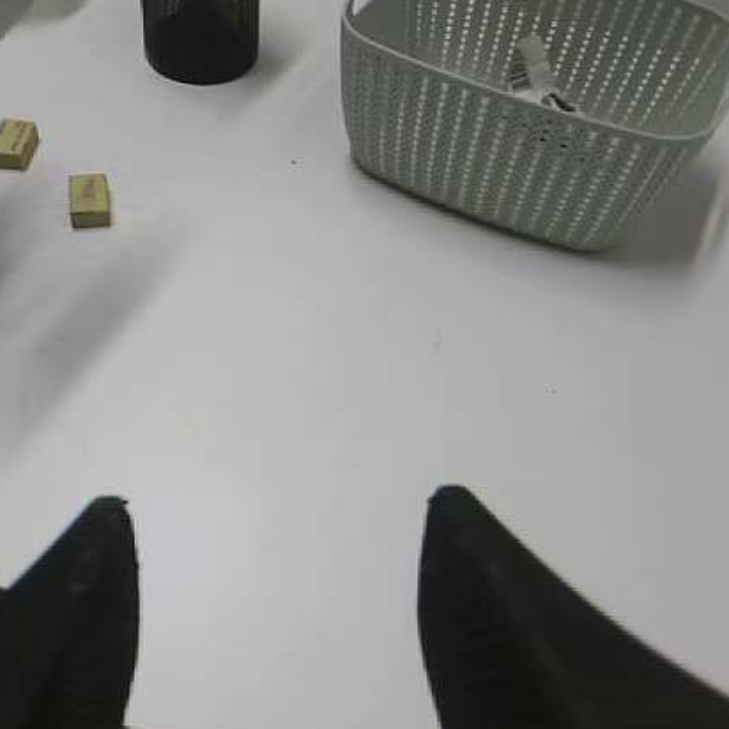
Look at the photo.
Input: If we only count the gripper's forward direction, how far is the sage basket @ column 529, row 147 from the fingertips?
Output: 0.348 metres.
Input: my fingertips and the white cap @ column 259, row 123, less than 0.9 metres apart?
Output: No white cap visible.
